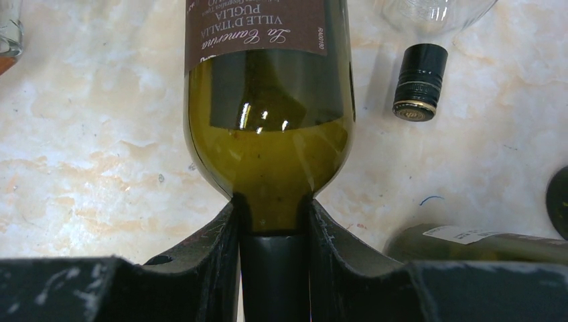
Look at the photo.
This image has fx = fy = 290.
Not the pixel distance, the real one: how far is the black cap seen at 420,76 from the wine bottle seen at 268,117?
0.141m.

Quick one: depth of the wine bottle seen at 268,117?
0.099m.

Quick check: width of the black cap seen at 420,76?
0.028m.

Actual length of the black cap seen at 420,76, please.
0.052m.

